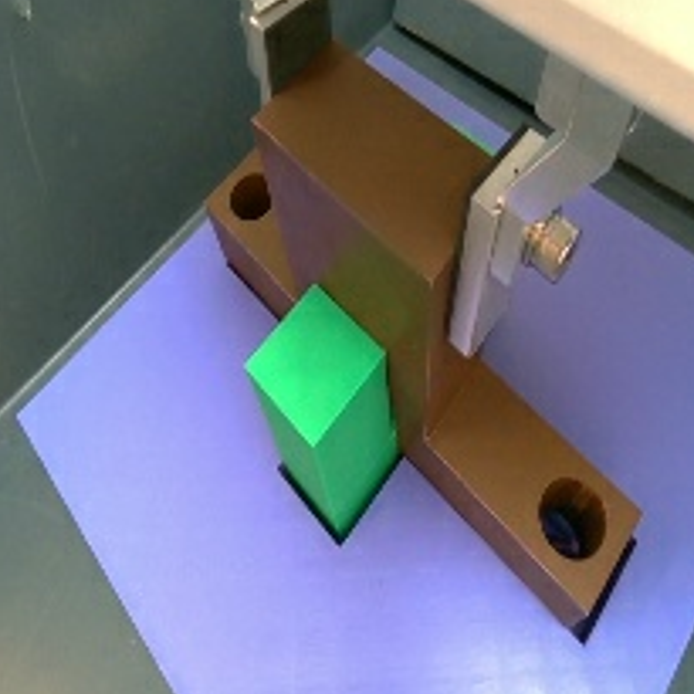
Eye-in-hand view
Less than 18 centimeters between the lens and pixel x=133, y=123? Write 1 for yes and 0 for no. 0
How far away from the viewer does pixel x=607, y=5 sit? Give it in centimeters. Roughly 6.4 centimeters from the viewpoint.
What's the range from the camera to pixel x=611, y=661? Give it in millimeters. It's about 164 millimeters away.
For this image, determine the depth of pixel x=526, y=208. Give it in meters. That's 0.102 meters.
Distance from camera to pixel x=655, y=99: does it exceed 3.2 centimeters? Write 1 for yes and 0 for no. 1
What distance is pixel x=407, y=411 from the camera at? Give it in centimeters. It's roughly 16.9 centimeters from the lens.
